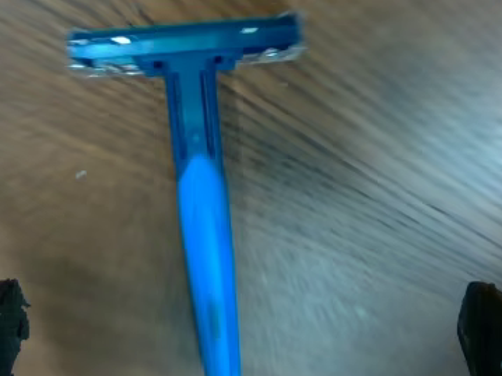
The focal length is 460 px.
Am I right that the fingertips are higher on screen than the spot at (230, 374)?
yes
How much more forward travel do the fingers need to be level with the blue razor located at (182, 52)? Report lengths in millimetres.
8 mm
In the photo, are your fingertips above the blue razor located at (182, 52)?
no
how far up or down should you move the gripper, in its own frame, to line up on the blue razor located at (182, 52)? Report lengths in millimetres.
51 mm up
